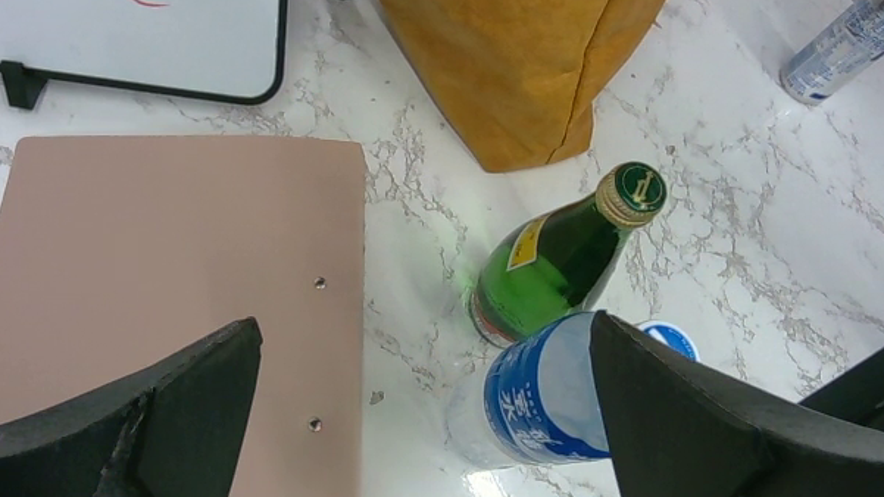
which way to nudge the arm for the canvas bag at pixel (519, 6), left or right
Right
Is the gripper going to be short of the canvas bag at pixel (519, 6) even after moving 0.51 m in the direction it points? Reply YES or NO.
NO
